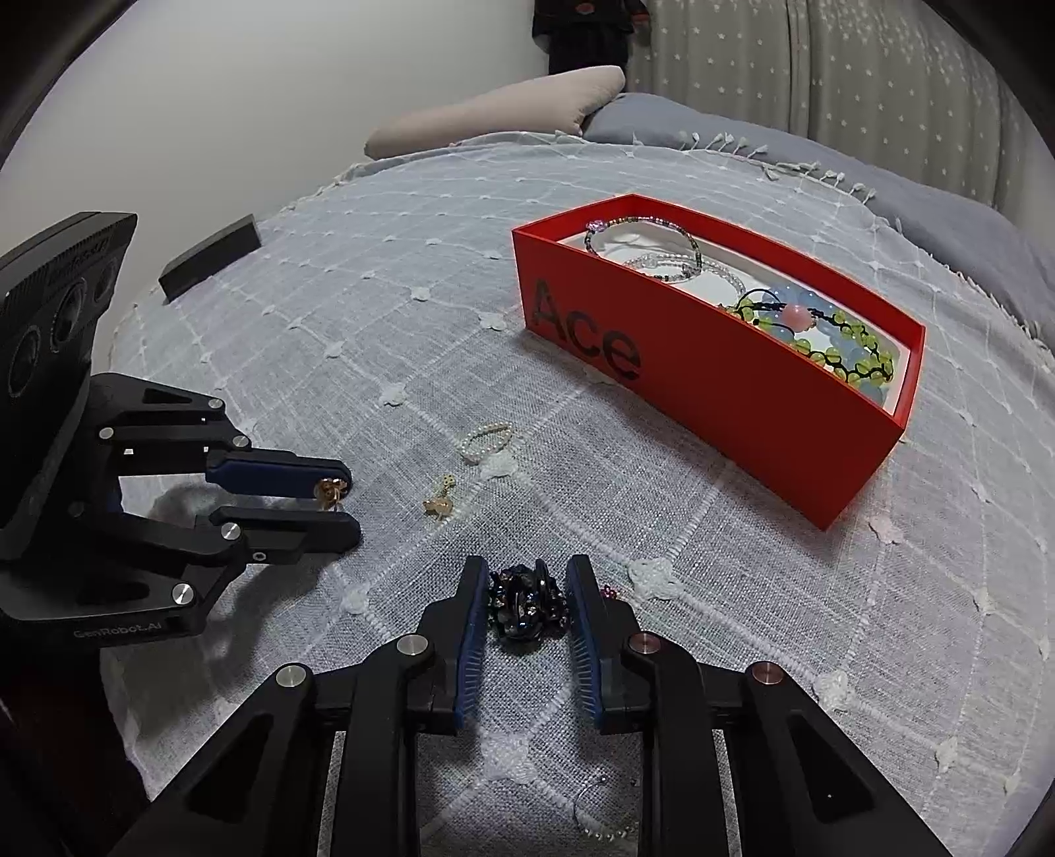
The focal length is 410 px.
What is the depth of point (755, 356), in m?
0.109
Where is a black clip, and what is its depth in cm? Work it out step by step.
Position in the image: (528, 603)
Edge pixels: (505, 568), (541, 639)
Size in pixels = √((541 - 505)² + (639 - 568)²) = 80 px
True size ≈ 2.3 cm
Depth = focal length × true size / size in pixels = 410 × 2.3 / 80 = 11.8 cm
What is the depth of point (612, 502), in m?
0.138
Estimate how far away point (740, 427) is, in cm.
13.1
